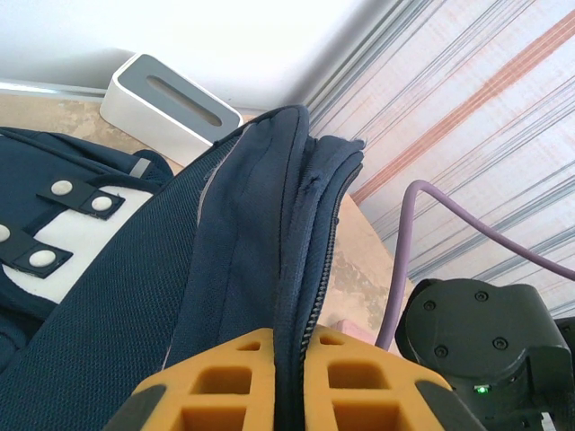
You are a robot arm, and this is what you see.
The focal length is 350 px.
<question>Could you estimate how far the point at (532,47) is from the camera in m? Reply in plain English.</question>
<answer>About 0.610 m from the camera.</answer>
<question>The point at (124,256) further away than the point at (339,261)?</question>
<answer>no</answer>
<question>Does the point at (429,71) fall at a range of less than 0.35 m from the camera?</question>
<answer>no</answer>
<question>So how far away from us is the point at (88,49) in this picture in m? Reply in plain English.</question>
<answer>Maybe 0.479 m.</answer>
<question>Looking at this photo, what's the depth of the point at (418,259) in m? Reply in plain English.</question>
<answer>Estimated at 0.790 m.</answer>
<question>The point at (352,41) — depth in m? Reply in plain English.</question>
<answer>Its depth is about 0.792 m.</answer>
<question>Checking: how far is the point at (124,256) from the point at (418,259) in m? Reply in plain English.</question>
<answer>Straight line: 0.735 m.</answer>
